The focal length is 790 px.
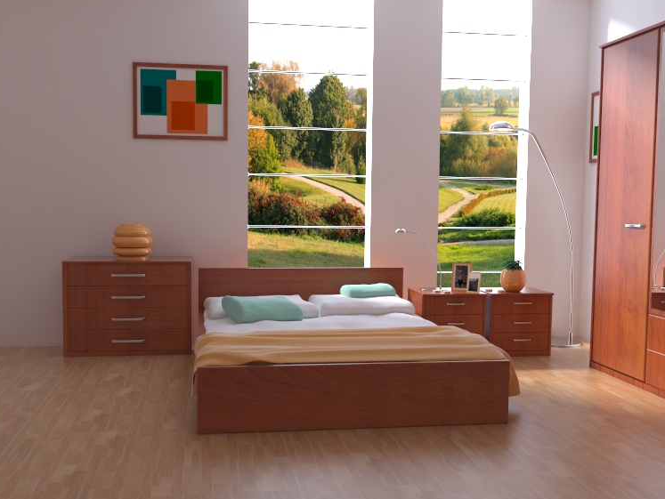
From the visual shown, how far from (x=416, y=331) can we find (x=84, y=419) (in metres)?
1.72

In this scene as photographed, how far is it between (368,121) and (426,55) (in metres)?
0.63

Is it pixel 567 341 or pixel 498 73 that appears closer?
pixel 567 341

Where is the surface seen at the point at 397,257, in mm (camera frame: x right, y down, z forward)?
(479, 60, 5816)

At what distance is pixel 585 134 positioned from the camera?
600cm

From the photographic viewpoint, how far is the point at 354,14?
25.4ft

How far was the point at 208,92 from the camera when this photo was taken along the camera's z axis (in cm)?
552

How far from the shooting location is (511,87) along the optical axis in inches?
303

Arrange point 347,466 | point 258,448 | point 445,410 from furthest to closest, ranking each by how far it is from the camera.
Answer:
point 445,410 > point 258,448 > point 347,466

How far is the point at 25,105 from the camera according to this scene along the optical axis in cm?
532

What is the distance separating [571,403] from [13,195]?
3805 millimetres

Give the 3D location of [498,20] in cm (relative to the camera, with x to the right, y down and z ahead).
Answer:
(160, -222, 769)

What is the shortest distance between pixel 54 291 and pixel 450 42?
4.49 meters

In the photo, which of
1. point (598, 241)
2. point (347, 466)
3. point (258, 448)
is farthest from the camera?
point (598, 241)

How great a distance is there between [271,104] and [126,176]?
2516 mm

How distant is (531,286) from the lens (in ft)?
19.7

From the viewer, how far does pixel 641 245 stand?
440 centimetres

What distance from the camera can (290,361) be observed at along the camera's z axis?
11.5 ft

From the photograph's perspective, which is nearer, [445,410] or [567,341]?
[445,410]

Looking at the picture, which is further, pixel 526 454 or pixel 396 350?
pixel 396 350

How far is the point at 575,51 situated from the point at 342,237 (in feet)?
9.55

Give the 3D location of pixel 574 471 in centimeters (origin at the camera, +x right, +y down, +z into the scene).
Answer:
(93, 85, 301)

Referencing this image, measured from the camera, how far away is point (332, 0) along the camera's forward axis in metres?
7.70
